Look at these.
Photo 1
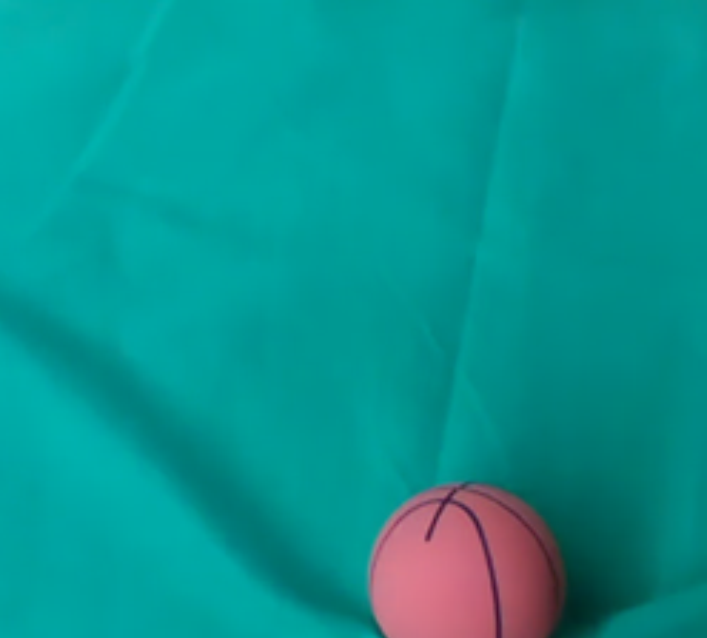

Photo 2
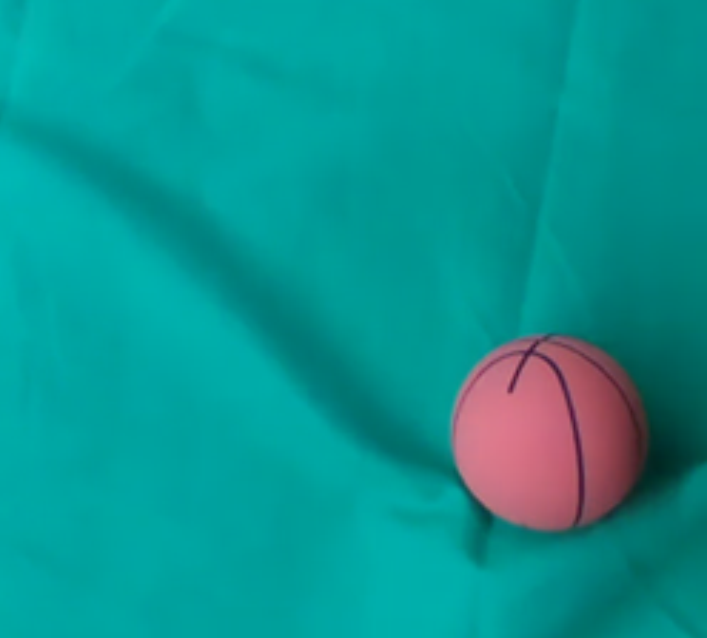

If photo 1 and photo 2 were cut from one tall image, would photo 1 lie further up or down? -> Up.
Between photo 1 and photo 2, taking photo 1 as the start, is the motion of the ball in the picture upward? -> Yes.
